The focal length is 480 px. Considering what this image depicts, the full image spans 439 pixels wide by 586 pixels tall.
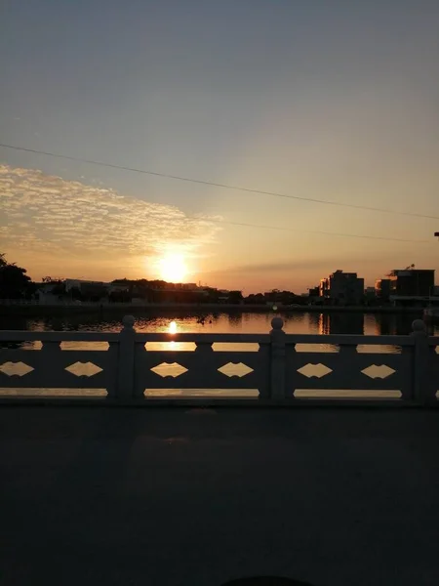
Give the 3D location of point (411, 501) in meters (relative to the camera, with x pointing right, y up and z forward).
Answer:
(1.46, -1.59, 3.63)

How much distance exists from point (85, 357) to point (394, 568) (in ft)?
17.2

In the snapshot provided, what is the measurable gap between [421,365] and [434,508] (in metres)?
3.94

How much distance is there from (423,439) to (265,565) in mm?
3328

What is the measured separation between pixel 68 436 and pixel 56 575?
2.74 meters

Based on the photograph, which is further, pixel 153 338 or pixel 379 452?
pixel 153 338

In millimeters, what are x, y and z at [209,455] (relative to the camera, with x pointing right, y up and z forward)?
(-99, -1577, 4633)

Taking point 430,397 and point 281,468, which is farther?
point 430,397

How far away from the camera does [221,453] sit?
4707mm

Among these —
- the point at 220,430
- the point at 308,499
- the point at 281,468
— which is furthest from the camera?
the point at 220,430

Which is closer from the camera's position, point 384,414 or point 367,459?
point 367,459

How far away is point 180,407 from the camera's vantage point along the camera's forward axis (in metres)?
6.71

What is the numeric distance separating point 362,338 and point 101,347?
23.5 meters

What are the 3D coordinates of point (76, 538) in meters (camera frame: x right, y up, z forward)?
(-0.90, -1.54, 3.00)

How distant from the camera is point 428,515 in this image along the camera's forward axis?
3.40 metres

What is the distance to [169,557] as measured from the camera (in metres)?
2.80

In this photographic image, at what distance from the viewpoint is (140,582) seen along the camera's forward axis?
256 cm

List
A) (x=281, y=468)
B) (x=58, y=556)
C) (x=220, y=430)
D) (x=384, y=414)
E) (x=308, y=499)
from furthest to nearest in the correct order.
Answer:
(x=384, y=414) > (x=220, y=430) > (x=281, y=468) > (x=308, y=499) > (x=58, y=556)

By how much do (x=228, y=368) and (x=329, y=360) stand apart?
41.0ft

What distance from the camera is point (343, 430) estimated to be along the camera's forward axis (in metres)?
5.70

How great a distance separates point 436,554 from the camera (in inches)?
114

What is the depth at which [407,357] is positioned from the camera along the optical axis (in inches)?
284

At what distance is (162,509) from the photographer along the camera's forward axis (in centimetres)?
343
